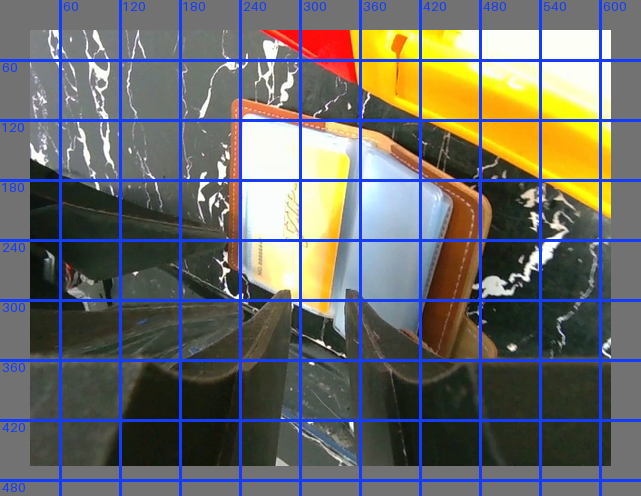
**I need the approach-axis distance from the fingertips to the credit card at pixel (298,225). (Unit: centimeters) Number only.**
4.5

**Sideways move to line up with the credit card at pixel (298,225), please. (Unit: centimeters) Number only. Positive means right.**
-1.0

